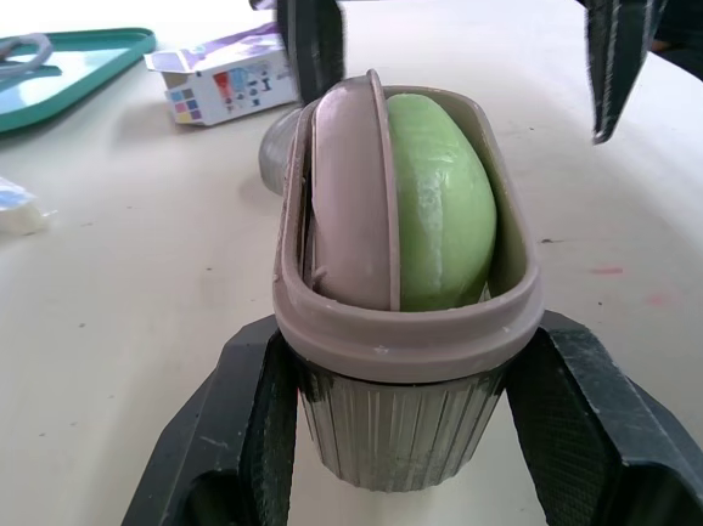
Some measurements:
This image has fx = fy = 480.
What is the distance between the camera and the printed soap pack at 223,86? 30.2 centimetres
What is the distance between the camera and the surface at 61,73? 39.4 centimetres
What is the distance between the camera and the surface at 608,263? 18.3 centimetres
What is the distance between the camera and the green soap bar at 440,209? 6.9 centimetres
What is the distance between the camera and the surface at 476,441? 9.6 centimetres
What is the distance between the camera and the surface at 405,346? 6.4 centimetres
